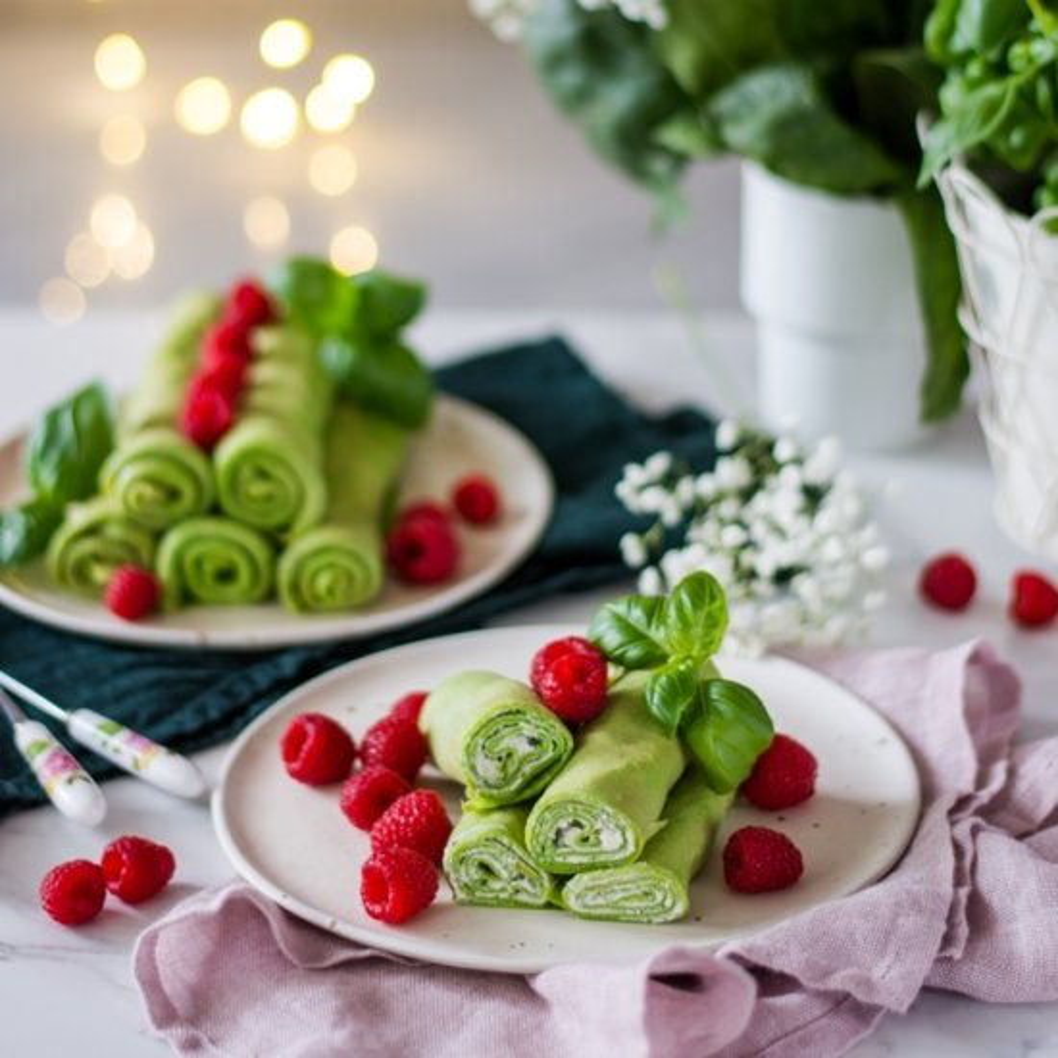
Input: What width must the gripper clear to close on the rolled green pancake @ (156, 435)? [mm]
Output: 34 millimetres
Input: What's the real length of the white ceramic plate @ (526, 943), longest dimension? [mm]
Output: 218 millimetres
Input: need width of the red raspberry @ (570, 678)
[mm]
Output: 22 millimetres
